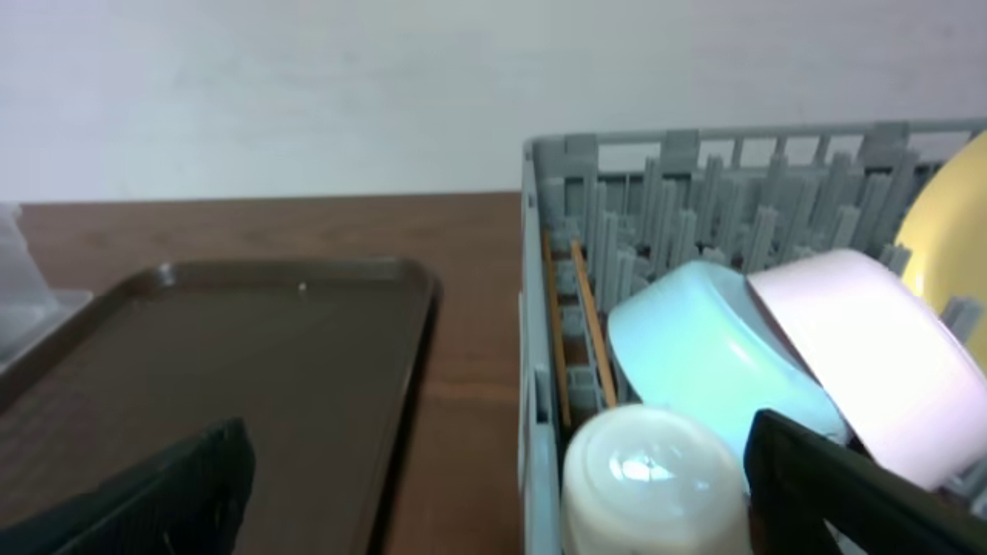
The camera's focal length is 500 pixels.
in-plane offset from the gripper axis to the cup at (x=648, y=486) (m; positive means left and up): [-0.051, -0.058]
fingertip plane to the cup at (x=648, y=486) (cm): 4.6
